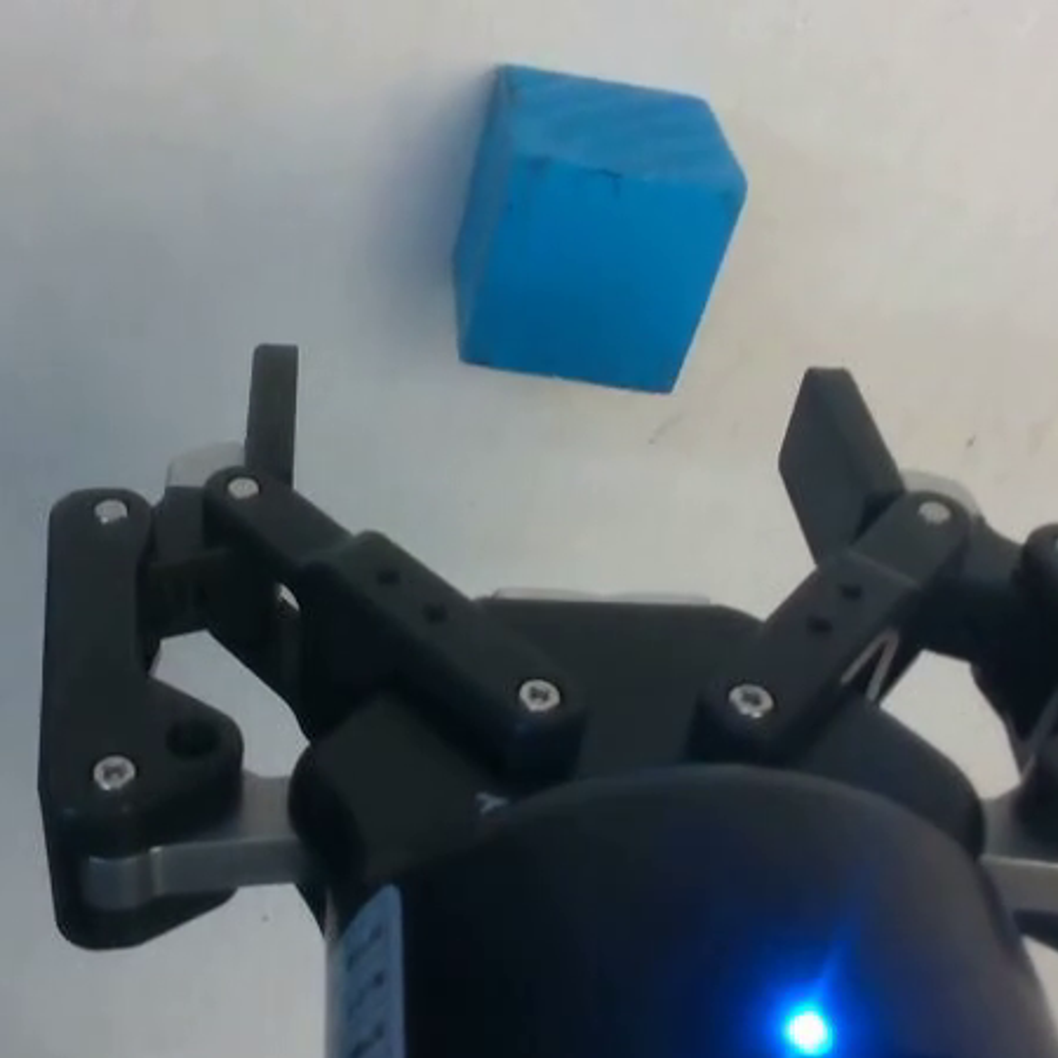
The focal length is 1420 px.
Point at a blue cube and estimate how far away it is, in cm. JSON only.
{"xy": [610, 186], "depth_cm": 29.1}
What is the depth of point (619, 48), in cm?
32.3
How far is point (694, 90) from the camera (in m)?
0.329
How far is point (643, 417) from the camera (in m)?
0.384
